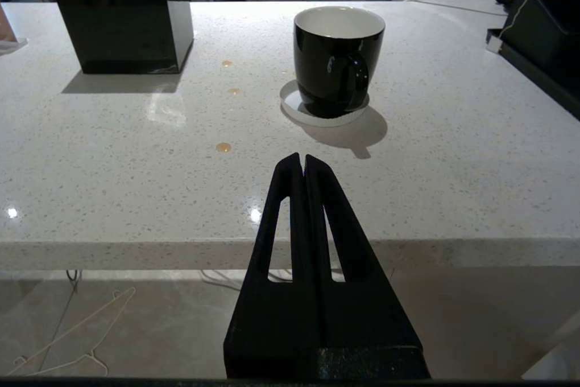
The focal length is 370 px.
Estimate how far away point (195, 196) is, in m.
0.325
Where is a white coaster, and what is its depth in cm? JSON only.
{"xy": [291, 103], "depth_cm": 42.5}
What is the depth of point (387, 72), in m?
0.497
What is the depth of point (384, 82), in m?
0.475
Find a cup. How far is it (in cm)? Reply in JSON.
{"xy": [342, 77], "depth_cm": 35.5}
